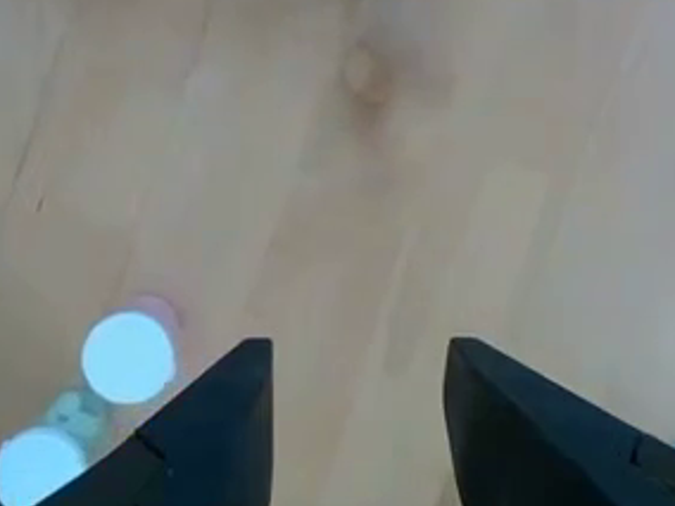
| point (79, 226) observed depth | 0.273 m. |
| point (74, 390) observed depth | 0.276 m. |
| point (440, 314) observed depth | 0.296 m. |
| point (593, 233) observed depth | 0.302 m. |
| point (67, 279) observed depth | 0.274 m. |
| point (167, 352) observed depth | 0.221 m. |
